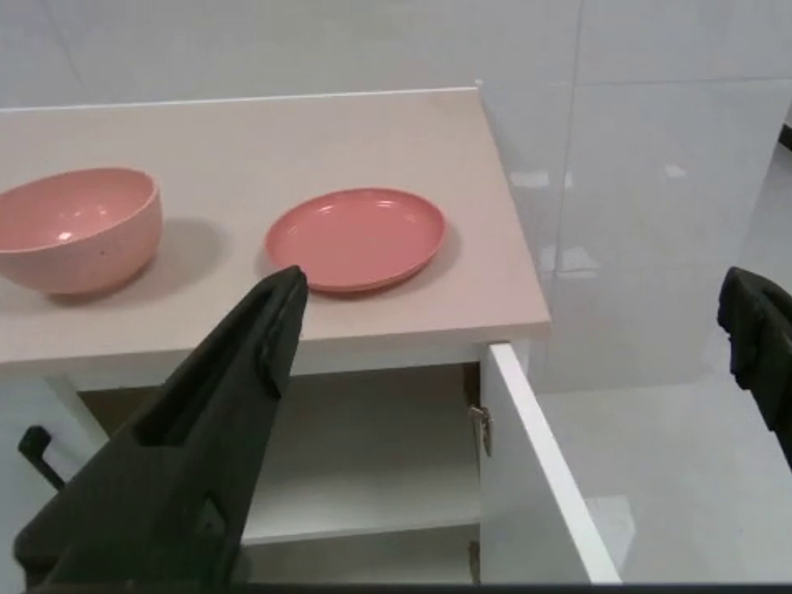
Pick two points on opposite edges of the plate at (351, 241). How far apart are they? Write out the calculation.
Real span ≈ 16.6 cm
Edge pixels: (264, 241), (443, 241)
Span in pixels = 443 − 264 = 179 px
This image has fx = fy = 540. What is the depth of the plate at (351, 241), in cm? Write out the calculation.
Distance = focal length × real span ÷ span in pixels = 540 × 16.6 ÷ 179 = 50.1 cm
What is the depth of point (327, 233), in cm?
53.7
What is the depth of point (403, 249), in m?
0.517
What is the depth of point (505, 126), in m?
0.929
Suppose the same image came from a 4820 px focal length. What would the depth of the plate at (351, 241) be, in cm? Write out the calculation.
Distance = focal length × real span ÷ span in pixels = 4820 × 16.6 ÷ 179 = 447.0 cm
